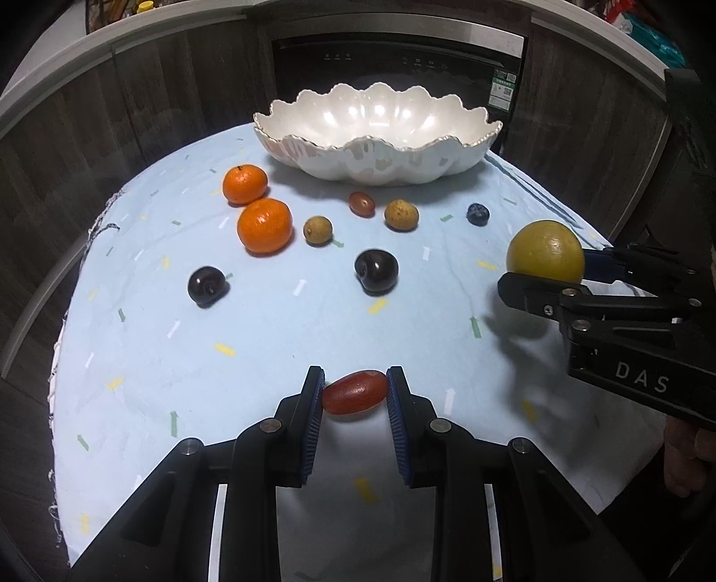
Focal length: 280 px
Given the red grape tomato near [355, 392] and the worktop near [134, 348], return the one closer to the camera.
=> The red grape tomato
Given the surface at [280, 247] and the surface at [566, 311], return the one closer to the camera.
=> The surface at [566, 311]
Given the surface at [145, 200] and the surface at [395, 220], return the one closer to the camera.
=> The surface at [395, 220]
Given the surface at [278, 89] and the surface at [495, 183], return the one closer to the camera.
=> The surface at [495, 183]
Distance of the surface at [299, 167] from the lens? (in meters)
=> 0.244 m
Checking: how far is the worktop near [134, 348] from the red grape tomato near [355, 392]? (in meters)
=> 0.168 m
